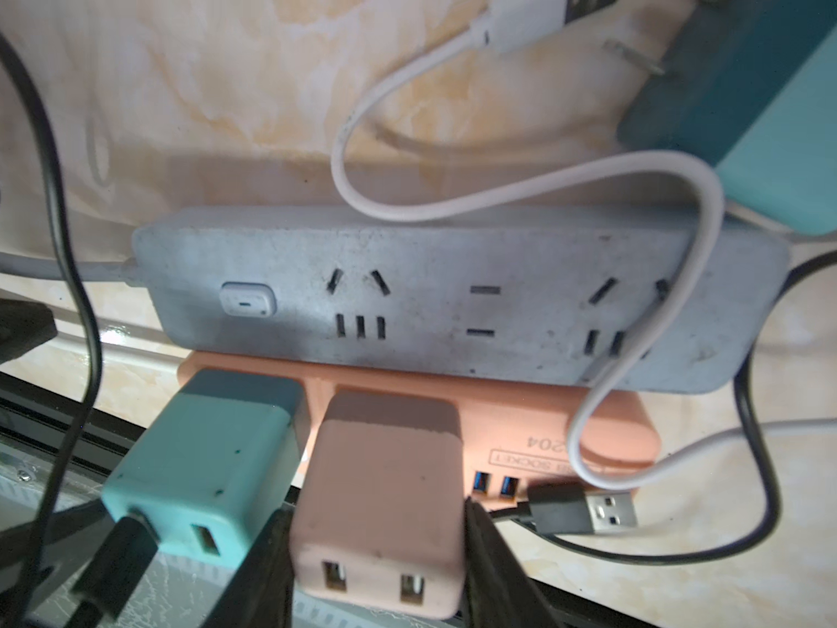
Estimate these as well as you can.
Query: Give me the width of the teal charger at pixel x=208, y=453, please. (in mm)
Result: In reality, the teal charger at pixel x=208, y=453 is 44 mm wide.
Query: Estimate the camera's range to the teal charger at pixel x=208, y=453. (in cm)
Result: The teal charger at pixel x=208, y=453 has a depth from the camera of 10.2 cm.
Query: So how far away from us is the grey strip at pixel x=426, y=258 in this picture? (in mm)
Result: In camera coordinates, the grey strip at pixel x=426, y=258 has a depth of 101 mm.
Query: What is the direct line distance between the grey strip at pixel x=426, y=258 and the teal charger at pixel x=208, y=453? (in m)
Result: From the grey strip at pixel x=426, y=258 to the teal charger at pixel x=208, y=453 it is 0.078 m.
